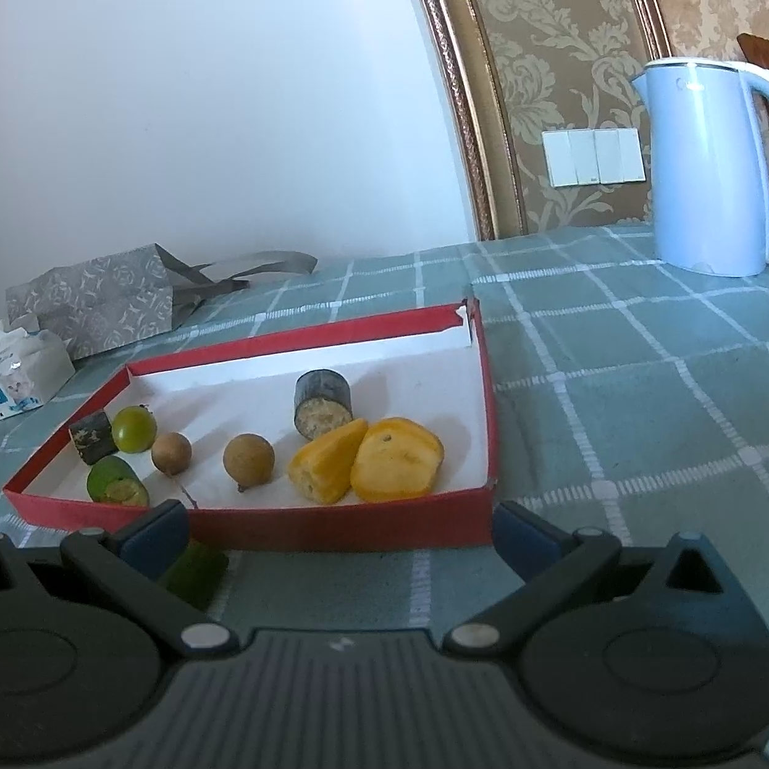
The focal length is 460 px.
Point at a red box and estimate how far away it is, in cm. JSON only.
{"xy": [417, 364], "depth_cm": 33.0}
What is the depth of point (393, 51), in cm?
61.2
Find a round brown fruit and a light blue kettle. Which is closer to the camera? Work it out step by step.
Round brown fruit: at (249, 456), depth ≈ 25.3 cm
Light blue kettle: at (716, 210), depth ≈ 32.6 cm
Comparison: 25.3 < 32.6
Closer: round brown fruit
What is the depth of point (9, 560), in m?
0.065
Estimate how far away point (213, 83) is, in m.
0.665
